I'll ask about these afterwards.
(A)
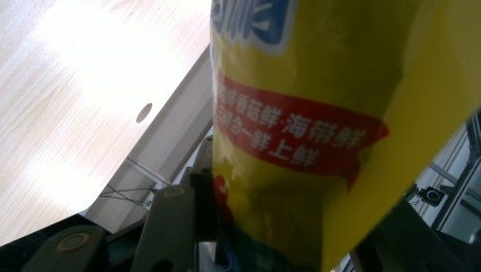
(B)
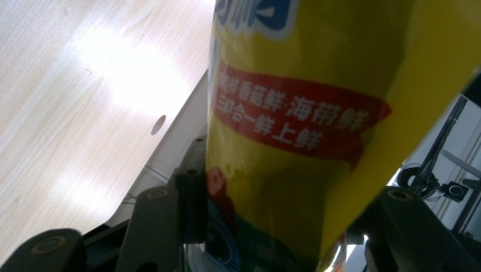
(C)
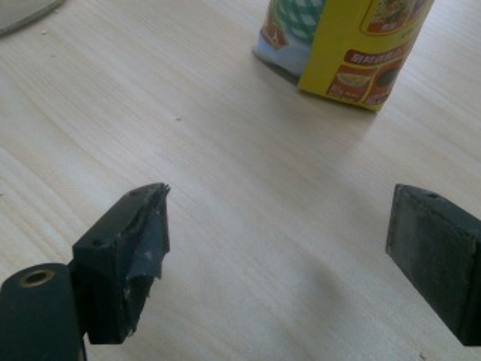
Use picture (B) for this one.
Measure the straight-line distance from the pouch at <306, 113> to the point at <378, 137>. Approximately 1.5 cm.
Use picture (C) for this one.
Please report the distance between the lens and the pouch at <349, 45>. The pouch at <349, 45> sits about 12.8 cm away.
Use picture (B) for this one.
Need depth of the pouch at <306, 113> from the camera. About 4.9 cm.
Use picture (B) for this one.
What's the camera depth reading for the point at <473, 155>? I'd estimate 256.8 cm.
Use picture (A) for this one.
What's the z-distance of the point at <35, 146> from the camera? Somewhere near 26.2 cm.
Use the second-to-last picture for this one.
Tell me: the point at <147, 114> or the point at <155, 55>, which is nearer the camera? The point at <155, 55>, I think.
